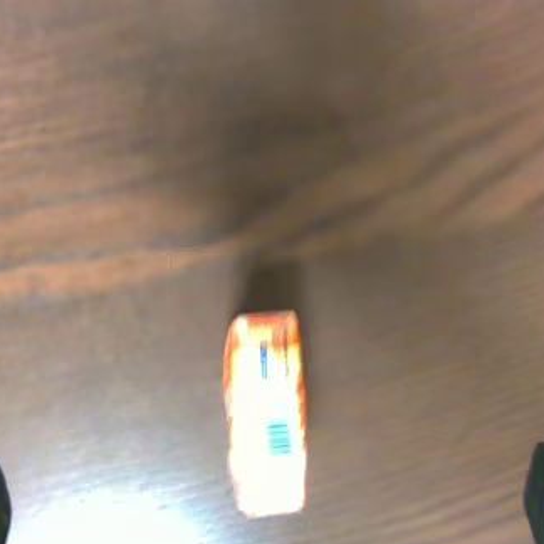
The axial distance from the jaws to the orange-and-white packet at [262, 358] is 109 millimetres.
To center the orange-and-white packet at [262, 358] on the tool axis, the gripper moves 2 millimetres right and 36 millimetres down.
